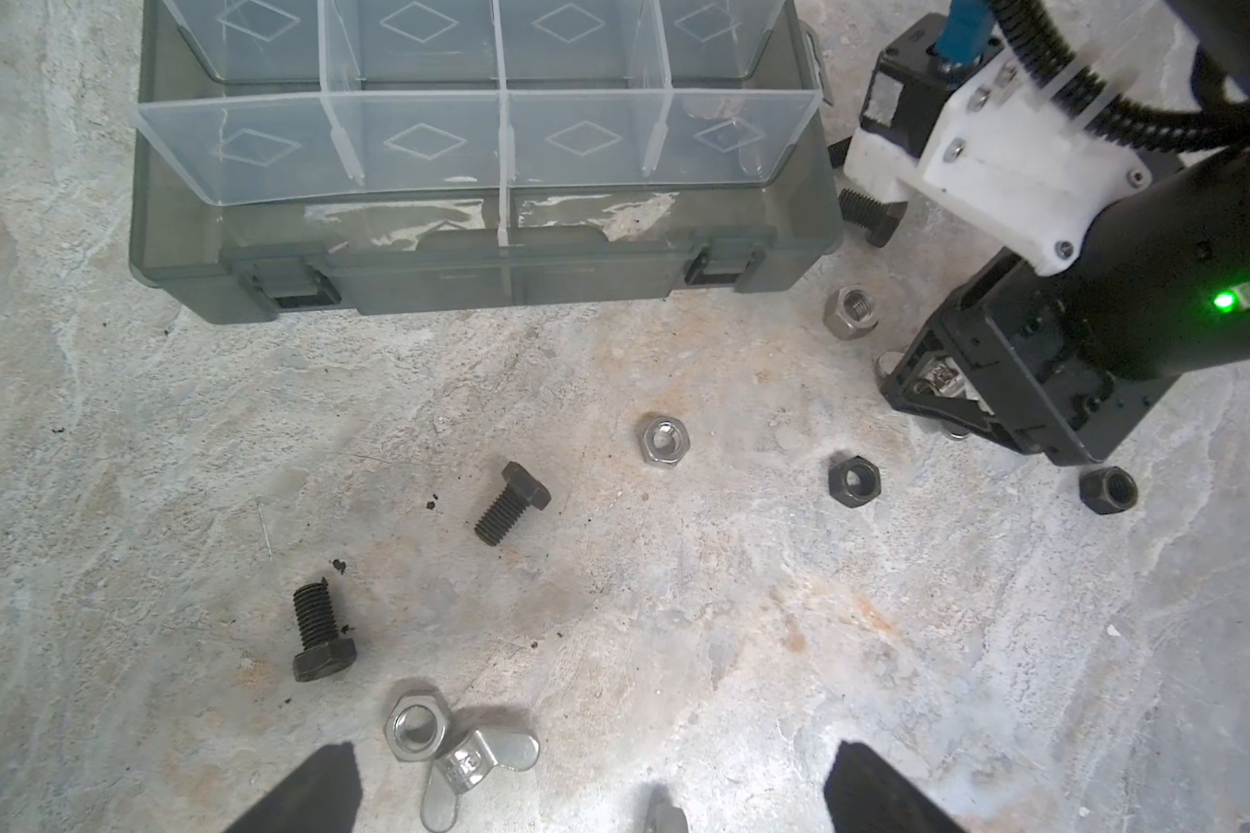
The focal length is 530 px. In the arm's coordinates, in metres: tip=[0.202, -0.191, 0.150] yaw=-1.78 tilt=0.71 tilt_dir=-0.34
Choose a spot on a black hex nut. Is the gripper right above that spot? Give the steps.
Black hex nut: pixel (855, 476)
Spot straight below the gripper: (551, 671)
Error right in the image ~ 0.152 m
Error up in the image ~ 0.084 m
Image right, in the arm's axes = (cos(yaw), sin(yaw)) = (cos(-1.78), sin(-1.78)) = (-0.208, -0.978)
Image up, in the arm's axes = (-sin(yaw), cos(yaw)) = (0.978, -0.208)
Move = error right * image right + error up * image up = 0.152 * (-0.208, -0.978) + 0.084 * (0.978, -0.208) = (0.051, -0.166) m
Goal = tip + move = (0.202, -0.191) + (0.051, -0.166) = (0.253, -0.357) m
Length of the move = sqrt(0.051**2 + (-0.166)**2) = 0.174 m
Lined up (within 0.02 m)? 0.174 >= 0.02, so no
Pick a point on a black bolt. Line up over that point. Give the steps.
Black bolt: pixel (527, 492)
Spot straight below the gripper: (551, 671)
Error right in the image ~ -0.013 m
Error up in the image ~ 0.071 m
Image right, in the arm's axes = (cos(yaw), sin(yaw)) = (cos(-1.78), sin(-1.78)) = (-0.208, -0.978)
Image up, in the arm's axes = (-sin(yaw), cos(yaw)) = (0.978, -0.208)
Move = error right * image right + error up * image up = -0.013 * (-0.208, -0.978) + 0.071 * (0.978, -0.208) = (0.072, -0.002) m
Goal = tip + move = (0.202, -0.191) + (0.072, -0.002) = (0.274, -0.193) m
Length of the move = sqrt(0.072**2 + (-0.002)**2) = 0.072 m
Lined up before moving (within 0.02 m)? 0.072 >= 0.02, so no
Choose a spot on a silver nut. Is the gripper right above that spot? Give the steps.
Silver nut: pixel (416, 727)
Spot straight below the gripper: (551, 671)
Error right in the image ~ -0.057 m
Error up in the image ~ -0.019 m
Image right, in the arm's axes = (cos(yaw), sin(yaw)) = (cos(-1.78), sin(-1.78)) = (-0.208, -0.978)
Image up, in the arm's axes = (-sin(yaw), cos(yaw)) = (0.978, -0.208)
Move = error right * image right + error up * image up = -0.057 * (-0.208, -0.978) + (-0.019) * (0.978, -0.208) = (-0.007, 0.060) m
Goal = tip + move = (0.202, -0.191) + (-0.007, 0.060) = (0.195, -0.131) m
Length of the move = sqrt((-0.007)**2 + 0.060**2) = 0.060 m
Lined up (within 0.02 m)? 0.060 >= 0.02, so no
